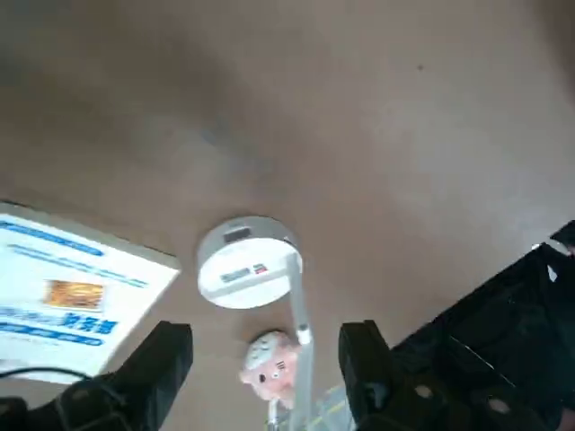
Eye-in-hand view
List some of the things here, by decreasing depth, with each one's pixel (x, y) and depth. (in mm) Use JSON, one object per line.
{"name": "pink plush toy", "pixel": [269, 366], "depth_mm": 489}
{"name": "white desk lamp", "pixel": [249, 261], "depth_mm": 375}
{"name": "white cardboard box", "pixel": [71, 293], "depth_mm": 362}

